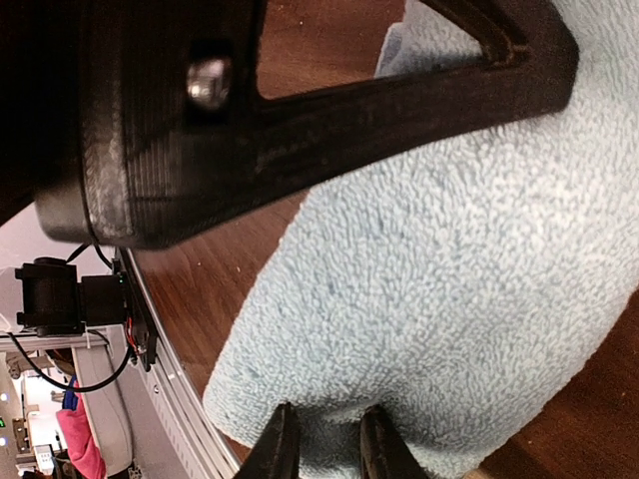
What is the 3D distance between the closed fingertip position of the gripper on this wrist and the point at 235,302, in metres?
0.11

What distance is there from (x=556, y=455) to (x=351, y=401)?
0.07 meters

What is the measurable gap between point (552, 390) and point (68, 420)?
2.230 feet

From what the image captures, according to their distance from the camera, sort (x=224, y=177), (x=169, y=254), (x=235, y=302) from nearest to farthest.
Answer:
(x=224, y=177) → (x=235, y=302) → (x=169, y=254)

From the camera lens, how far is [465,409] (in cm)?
7.5

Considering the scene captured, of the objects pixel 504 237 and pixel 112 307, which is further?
pixel 112 307

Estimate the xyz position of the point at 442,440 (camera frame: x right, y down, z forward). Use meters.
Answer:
(0.033, 0.056, 0.078)

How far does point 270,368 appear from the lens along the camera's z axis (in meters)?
0.08

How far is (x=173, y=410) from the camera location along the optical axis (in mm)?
286

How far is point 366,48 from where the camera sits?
120 millimetres

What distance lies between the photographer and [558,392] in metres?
0.07

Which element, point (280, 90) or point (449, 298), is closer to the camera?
point (449, 298)

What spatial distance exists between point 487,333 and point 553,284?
20mm

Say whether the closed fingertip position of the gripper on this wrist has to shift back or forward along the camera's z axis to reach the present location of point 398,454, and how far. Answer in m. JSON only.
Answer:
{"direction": "back", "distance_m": 0.029}

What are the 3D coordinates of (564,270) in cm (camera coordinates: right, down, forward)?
(5.4, 0.7, 6.2)

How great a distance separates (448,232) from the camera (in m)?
0.07

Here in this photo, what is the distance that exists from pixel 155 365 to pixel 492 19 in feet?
1.30

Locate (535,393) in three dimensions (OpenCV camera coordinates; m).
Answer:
(0.057, 0.042, 0.072)

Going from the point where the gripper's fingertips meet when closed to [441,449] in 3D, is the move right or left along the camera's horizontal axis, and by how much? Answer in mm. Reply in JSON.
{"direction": "right", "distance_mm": 32}

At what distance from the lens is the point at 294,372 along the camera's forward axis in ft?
0.27

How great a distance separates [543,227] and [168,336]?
313 millimetres

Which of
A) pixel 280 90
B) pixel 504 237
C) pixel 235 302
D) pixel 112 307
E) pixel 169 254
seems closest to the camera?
pixel 504 237

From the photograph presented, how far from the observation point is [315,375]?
0.08 meters

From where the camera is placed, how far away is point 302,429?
8.4 centimetres

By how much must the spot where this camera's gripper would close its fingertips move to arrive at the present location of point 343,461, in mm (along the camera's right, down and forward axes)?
(4, 10, -10)

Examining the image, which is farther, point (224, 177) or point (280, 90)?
point (280, 90)
